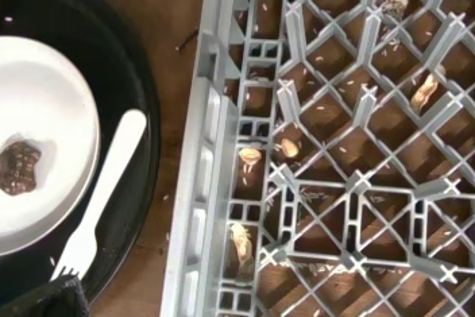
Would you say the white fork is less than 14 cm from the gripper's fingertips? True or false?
false
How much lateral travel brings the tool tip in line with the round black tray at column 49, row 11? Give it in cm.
left 22.7
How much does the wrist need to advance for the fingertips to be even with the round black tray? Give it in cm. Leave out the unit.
34.1
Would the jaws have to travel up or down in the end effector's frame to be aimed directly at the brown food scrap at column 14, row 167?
down
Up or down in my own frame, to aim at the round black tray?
up
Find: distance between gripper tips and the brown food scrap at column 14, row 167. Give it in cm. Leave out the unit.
34.7
